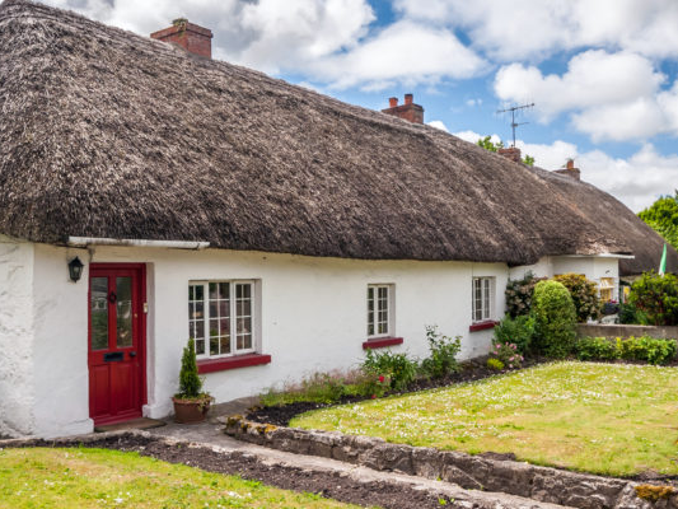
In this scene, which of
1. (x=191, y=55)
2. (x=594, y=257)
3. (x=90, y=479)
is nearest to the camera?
(x=90, y=479)

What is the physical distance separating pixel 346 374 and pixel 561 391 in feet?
11.8

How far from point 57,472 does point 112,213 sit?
3.02m

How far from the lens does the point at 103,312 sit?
28.9 ft

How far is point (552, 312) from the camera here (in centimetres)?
1515

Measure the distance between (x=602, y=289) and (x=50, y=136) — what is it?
15468 mm

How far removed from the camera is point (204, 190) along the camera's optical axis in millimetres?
9183

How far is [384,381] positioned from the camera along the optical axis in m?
11.3

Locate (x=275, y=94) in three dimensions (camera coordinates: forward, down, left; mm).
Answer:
(13348, -3164, 1259)

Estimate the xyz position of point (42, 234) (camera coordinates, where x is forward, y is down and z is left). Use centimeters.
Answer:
(732, -21, 321)

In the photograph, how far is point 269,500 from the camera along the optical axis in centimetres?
567

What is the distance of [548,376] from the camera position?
1270cm

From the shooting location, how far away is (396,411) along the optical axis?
9.51 meters

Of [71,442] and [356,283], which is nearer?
[71,442]

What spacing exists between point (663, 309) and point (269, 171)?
34.4 ft

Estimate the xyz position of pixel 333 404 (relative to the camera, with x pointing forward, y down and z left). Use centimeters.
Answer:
(1024, 228, 8)

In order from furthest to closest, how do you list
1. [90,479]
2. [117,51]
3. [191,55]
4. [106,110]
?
[191,55], [117,51], [106,110], [90,479]

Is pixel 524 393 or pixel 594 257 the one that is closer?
pixel 524 393

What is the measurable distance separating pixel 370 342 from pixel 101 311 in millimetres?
5101

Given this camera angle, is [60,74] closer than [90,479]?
No

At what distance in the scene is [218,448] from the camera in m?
7.38

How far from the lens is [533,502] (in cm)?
587

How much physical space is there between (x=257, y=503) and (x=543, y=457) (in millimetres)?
3039
